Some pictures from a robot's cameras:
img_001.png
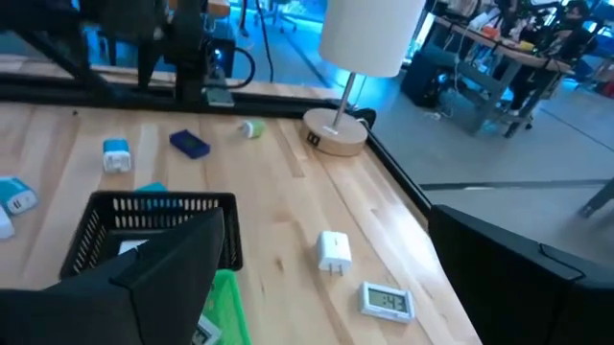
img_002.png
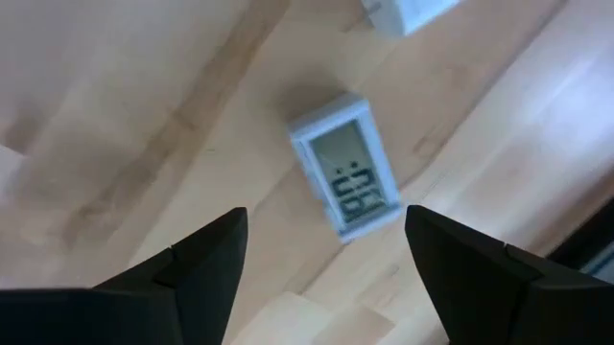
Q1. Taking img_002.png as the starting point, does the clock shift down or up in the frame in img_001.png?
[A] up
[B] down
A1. B

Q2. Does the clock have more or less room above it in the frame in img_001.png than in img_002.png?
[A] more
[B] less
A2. A

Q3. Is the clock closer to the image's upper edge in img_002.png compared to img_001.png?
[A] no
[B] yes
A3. B

